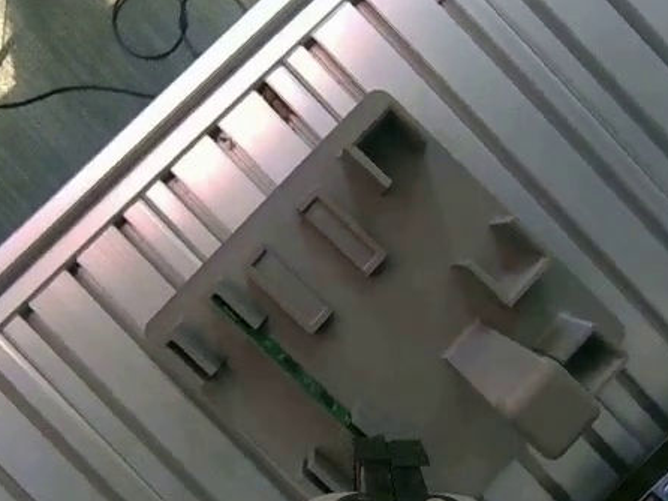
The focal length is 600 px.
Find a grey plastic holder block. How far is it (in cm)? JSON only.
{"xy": [400, 255], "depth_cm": 35.7}
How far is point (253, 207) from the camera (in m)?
0.361
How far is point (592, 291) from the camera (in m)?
0.367
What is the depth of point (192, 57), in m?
1.181
